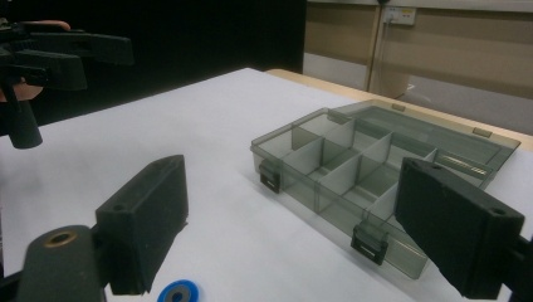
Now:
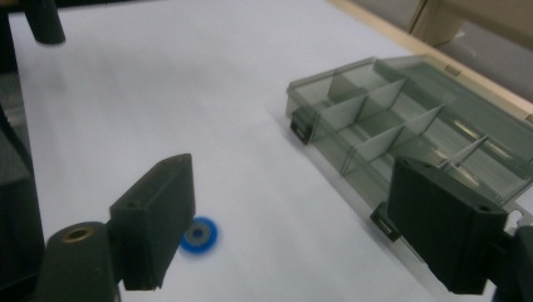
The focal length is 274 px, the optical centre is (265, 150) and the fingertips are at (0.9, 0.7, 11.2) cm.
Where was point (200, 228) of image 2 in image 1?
[179, 291]
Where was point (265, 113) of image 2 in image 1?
[236, 174]
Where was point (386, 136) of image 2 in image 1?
[347, 168]
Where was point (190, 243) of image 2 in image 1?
out of view
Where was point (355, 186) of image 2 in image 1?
[331, 221]
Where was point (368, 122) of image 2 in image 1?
[334, 162]
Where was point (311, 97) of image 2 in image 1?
[275, 151]
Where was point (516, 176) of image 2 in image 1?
[478, 180]
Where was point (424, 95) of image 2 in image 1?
[380, 130]
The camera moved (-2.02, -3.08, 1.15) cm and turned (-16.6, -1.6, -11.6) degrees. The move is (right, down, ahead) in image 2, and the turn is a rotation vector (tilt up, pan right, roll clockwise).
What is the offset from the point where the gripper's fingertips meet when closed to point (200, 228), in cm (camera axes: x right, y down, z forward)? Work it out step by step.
In image 1: (179, 291)
Lens distortion: small
With the camera's turn undone = (179, 291) rotated by (16.6, 1.6, 11.6) degrees = (178, 184)
Disparity in y = 184 − 228 = -44 px
Pixels from centre = 184 − 150 = 34 px
Depth = (focal length × move down − pixels from centre × move ahead) / disparity = (274 × (-3.08) − 34 × 1.15) / (-44) = (-843.92 − 39.1) / (-44) = -883.02 / (-44) = 20.1 cm
Right of the camera = (x − centre x) × depth / focal length = (200 − 265) × 20.1 / 274 = -4.8 cm
Down from the camera = (y − centre y) × depth / focal length = (228 − 150) × 20.1 / 274 = 5.7 cm
From the fingertips = (right, down, depth) − fingertips = (-4.8, 5.7, 20.1) − (0.9, 0.7, 11.2) = (-5.7, 5.0, 8.9) cm
If I closed now, would that point be between the fingertips? no
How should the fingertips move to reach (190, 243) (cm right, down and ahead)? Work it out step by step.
In image 1: out of view, so can't triangulate
Depth ≈ 20.2 cm
Right of the camera = (x − centre x) × depth / focal length = (190 − 265) × 20.2 / 274 = -5.5 cm
Down from the camera = (y − centre y) × depth / focal length = (243 − 150) × 20.2 / 274 = 6.9 cm
From the fingertips = (right, down, depth) − fingertips = (-5.5, 6.9, 20.2) − (0.9, 0.7, 11.2) = (-6.4, 6.2, 9.0) cm
If I closed now, would that point be between the fingertips? no
